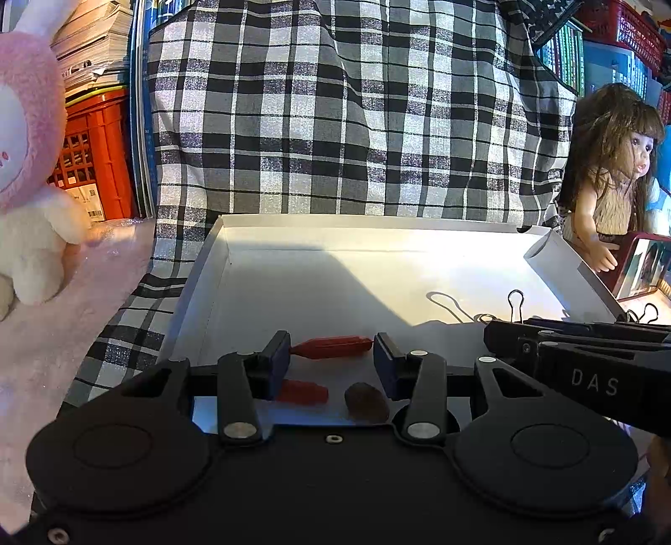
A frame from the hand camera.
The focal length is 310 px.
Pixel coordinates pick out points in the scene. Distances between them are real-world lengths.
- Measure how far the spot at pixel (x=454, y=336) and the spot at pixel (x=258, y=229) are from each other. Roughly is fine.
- About 0.15 m
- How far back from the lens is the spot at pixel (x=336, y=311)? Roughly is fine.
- About 0.19 m
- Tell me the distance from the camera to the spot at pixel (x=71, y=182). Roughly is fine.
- About 0.23 m
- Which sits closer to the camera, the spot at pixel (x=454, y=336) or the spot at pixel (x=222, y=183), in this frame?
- The spot at pixel (x=454, y=336)
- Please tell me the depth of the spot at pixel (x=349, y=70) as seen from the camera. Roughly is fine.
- About 0.22 m
